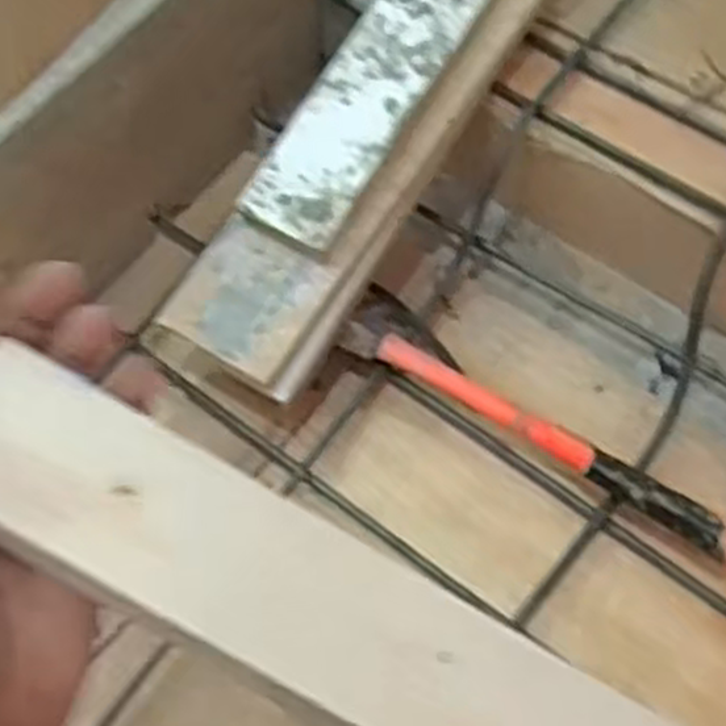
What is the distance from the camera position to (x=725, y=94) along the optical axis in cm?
64.6

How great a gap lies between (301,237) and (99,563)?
1.016ft

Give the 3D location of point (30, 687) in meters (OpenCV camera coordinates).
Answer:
(-0.097, 0.094, 0.310)

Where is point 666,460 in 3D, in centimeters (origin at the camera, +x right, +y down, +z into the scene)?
(17.9, 5.7, 62.6)

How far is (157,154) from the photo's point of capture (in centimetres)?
65.7

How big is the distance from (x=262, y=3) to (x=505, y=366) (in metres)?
0.282

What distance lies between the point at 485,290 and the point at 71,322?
0.396 m

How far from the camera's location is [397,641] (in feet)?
1.116

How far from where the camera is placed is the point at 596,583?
0.603 meters

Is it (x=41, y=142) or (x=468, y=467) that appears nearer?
(x=41, y=142)

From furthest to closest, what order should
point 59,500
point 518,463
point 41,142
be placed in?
1. point 518,463
2. point 41,142
3. point 59,500

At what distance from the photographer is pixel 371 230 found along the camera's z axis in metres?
0.601

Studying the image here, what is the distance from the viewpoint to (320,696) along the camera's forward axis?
1.054 feet

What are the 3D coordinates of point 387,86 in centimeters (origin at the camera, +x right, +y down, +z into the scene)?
(1.4, -16.2, 60.4)

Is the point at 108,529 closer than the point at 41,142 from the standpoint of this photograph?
Yes

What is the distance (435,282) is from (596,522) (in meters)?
0.186

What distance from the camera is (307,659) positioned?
32.5 cm

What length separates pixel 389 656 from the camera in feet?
1.106

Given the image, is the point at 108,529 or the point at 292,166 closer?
the point at 108,529

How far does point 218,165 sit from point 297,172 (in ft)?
0.433

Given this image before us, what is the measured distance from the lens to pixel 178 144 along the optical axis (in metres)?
0.670

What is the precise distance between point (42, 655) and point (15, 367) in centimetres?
8.7

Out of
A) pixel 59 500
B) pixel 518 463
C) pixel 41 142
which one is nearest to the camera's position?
pixel 59 500
